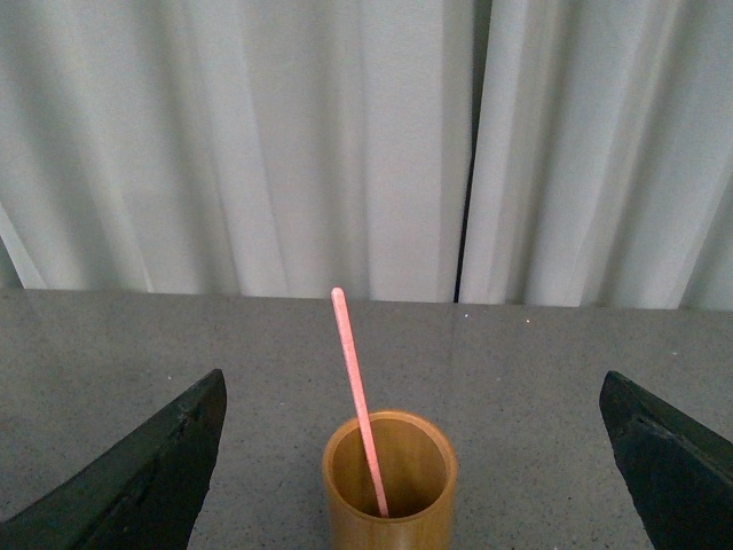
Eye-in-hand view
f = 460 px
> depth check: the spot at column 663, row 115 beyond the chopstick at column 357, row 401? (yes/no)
yes
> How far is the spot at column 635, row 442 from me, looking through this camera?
approximately 88 mm
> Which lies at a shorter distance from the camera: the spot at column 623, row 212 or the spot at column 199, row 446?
the spot at column 199, row 446
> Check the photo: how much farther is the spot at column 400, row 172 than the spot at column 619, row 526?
approximately 196 mm
